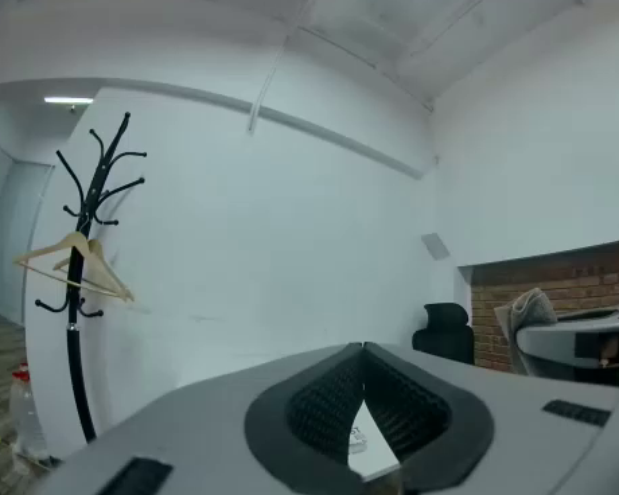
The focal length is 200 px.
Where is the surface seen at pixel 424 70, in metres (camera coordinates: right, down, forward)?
(0.971, -1.671, 1.305)

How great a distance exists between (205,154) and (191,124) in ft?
0.696

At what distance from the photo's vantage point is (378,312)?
1.110m

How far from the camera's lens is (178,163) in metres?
0.929

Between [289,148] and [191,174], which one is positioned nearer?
[191,174]

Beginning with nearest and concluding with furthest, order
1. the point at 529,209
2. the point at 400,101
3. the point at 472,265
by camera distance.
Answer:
the point at 529,209 < the point at 472,265 < the point at 400,101

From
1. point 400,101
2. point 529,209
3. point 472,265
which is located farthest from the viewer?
point 400,101

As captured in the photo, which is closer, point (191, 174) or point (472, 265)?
point (191, 174)

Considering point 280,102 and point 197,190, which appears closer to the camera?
point 197,190

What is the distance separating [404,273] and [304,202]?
0.772m

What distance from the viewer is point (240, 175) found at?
1014 mm

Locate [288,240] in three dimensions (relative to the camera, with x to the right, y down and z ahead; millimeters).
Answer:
(-105, -37, 1034)

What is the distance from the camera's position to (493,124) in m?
0.944

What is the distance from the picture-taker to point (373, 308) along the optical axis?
1105 mm

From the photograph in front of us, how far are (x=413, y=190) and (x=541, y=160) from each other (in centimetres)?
91.6

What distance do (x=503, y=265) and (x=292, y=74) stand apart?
1.954 m

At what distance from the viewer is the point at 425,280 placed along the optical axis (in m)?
1.263

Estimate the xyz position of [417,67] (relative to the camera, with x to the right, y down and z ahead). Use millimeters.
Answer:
(903, -1686, 1309)

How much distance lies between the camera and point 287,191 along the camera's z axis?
3.528ft

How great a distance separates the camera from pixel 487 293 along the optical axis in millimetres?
1038

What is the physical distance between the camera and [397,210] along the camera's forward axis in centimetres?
129.0

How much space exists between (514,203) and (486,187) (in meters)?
0.238

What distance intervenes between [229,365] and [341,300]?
620mm
